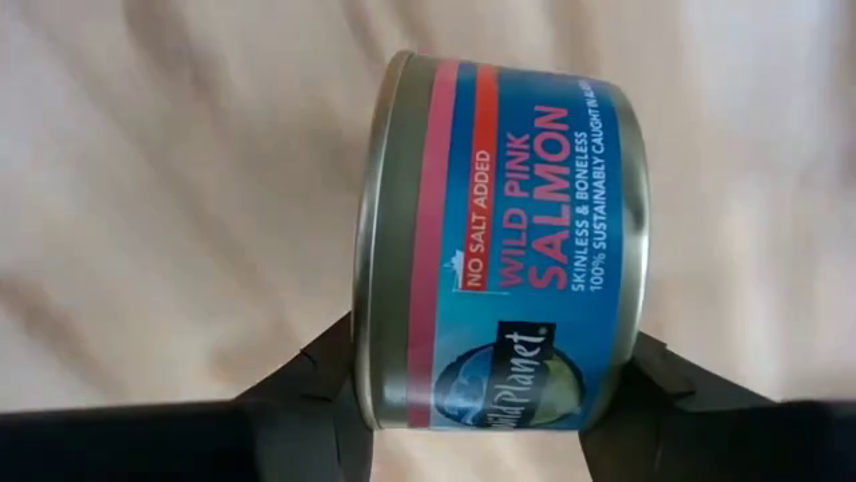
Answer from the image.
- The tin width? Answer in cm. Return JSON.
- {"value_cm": 4.7}
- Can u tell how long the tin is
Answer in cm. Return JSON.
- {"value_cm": 6.7}
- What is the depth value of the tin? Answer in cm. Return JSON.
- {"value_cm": 6.8}
